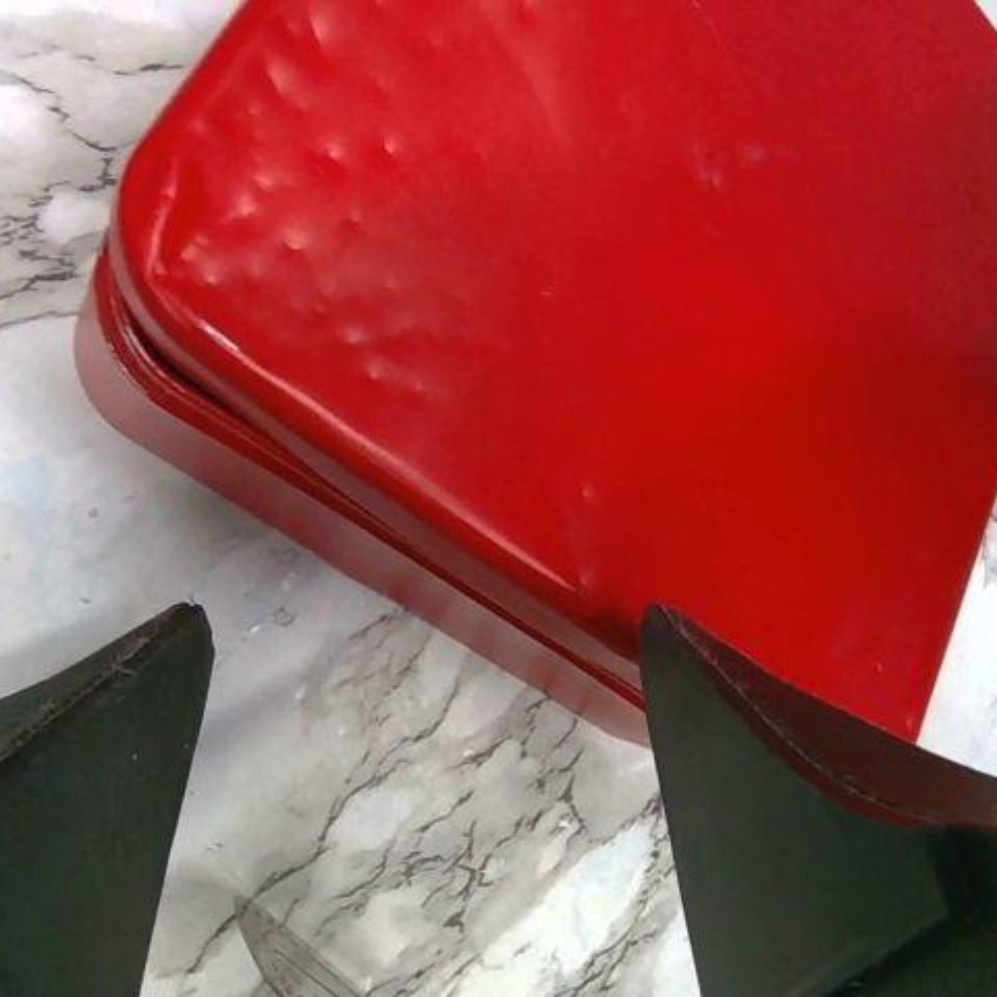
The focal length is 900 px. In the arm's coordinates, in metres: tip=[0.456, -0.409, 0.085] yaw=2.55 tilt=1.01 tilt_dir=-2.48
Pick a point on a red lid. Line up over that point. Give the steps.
Red lid: at (607, 264)
Spot straight below the gripper: (307, 609)
Offset right in the image: about 0.029 m
Offset up in the image: about 0.062 m
Image right, in the arm's axes = (cos(yaw), sin(yaw)) = (cos(2.55), sin(2.55)) = (-0.830, 0.558)
Image up, in the arm's axes = (-sin(yaw), cos(yaw)) = (-0.558, -0.830)
Move = offset right * image right + offset up * image up = 0.029 * (-0.830, 0.558) + 0.062 * (-0.558, -0.830) = (-0.059, -0.035) m
New position = tip + move = (0.456, -0.409) + (-0.059, -0.035) = (0.397, -0.444) m
Distance to move = sqrt((-0.059)^2 + (-0.035)^2) = 0.069 m
Lined up to begin with (within 0.02 m)? 0.069 >= 0.02, so no
